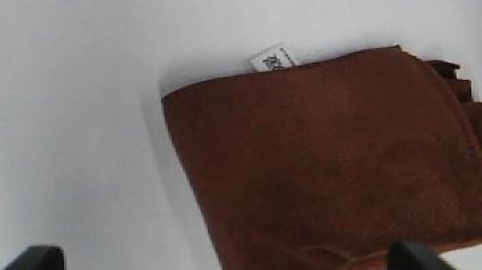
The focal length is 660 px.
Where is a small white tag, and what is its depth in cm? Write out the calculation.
Position in the image: (274, 57)
Edges: (252, 62), (291, 55)
Span in the image = sqrt((291 - 252)^2 + (62 - 55)^2) = 40 px
Real span: about 2.3 cm
Distance = focal length * real span / span in the image = 660 * 2.3 / 40 = 37.9 cm
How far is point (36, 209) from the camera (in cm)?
32.8
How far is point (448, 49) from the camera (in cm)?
39.3
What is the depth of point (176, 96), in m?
0.337
